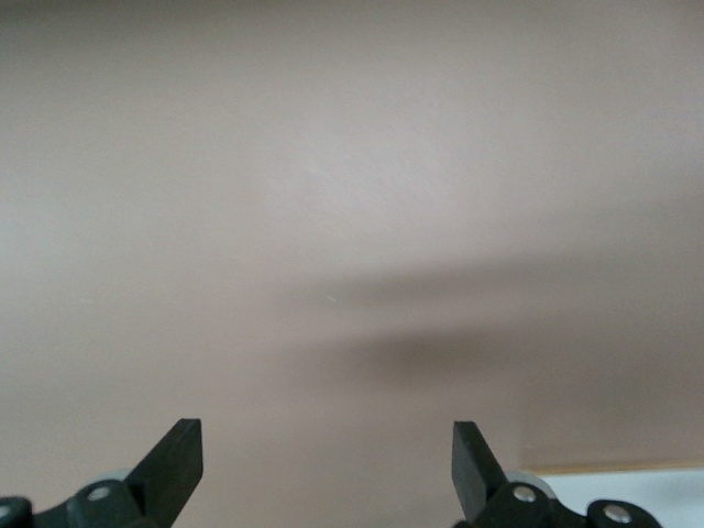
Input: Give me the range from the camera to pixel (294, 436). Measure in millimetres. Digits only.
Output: 465
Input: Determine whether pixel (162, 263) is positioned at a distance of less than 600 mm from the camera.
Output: Yes
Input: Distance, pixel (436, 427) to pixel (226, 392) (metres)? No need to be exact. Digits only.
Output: 0.23
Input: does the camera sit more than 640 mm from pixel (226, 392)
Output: No
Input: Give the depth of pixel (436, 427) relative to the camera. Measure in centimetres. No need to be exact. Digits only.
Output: 45
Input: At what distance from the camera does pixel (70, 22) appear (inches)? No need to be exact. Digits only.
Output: 17
